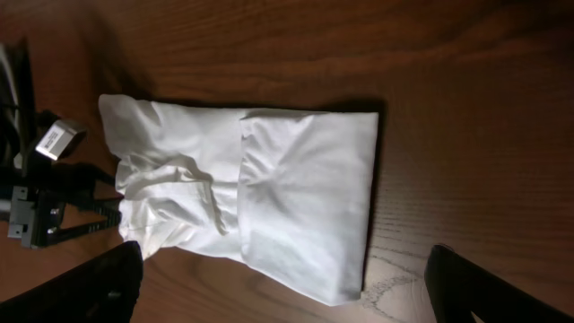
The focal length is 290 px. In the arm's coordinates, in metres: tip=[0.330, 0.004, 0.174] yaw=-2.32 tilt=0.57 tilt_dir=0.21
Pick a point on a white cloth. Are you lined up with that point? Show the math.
White cloth: at (244, 180)
Spot straight below the gripper: (383, 179)
Gap right in the picture ≈ -0.144 m
Gap up in the picture ≈ -0.012 m
Picture right, in the arm's axes = (cos(yaw), sin(yaw)) = (cos(-2.32), sin(-2.32)) = (-0.681, -0.732)
Picture up, in the arm's axes = (-sin(yaw), cos(yaw)) = (0.732, -0.681)
Move = gap right * picture right + gap up * picture up = -0.144 * (-0.681, -0.732) + (-0.012) * (0.732, -0.681) = (0.089, 0.114) m
New position = tip + move = (0.330, 0.004) + (0.089, 0.114) = (0.419, 0.118) m
Distance to move = sqrt(0.089^2 + 0.114^2) = 0.145 m
Lined up (within 0.02 m)? 0.145 >= 0.02, so no
